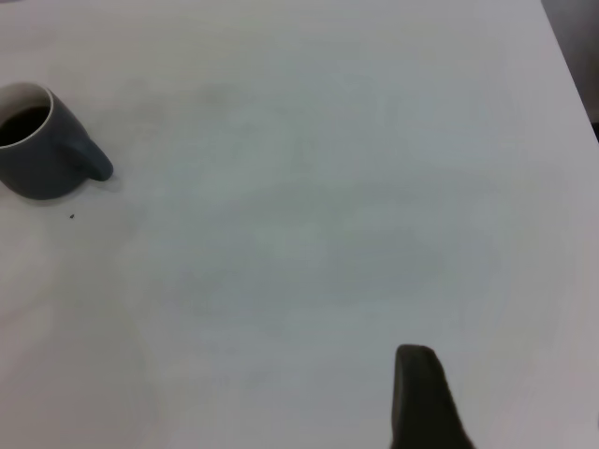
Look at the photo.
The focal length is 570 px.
Operator: Could you figure out which of the spot at pixel <523, 289> and the spot at pixel <505, 35> is farther away?
Robot: The spot at pixel <505, 35> is further.
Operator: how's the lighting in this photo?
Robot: it's fairly soft and a bit dim, with no harsh shadows.
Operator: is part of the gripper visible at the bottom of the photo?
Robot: yes, a dark finger of it pokes in at the bottom edge.
Operator: Given the spot at pixel <250, 48> and the spot at pixel <251, 215>, return the one farther from the camera.
Robot: The spot at pixel <250, 48>, by depth.
Operator: Out of the spot at pixel <296, 418> and the grey cup seen at <36, 163>, which is closer in?
Robot: The spot at pixel <296, 418> sits closer.
Operator: I'd like the distance from the camera to the spot at pixel <82, 359>.
Robot: Roughly 0.490 metres.
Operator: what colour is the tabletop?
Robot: pale grey or off-white
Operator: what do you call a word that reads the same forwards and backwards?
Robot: it's called a palindrome.
